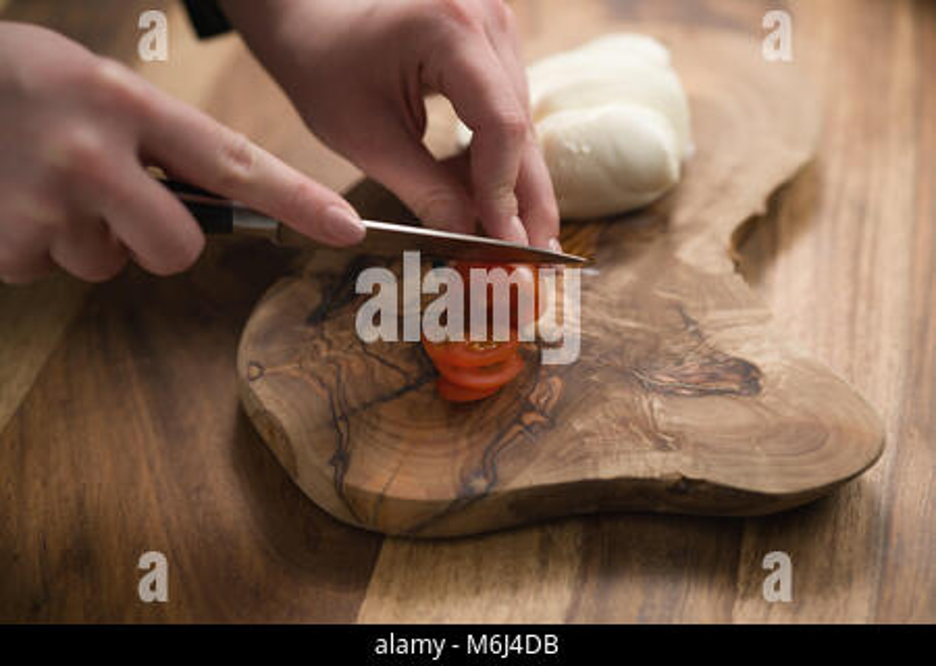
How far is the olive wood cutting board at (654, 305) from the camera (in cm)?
61.6
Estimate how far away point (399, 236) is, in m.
0.59
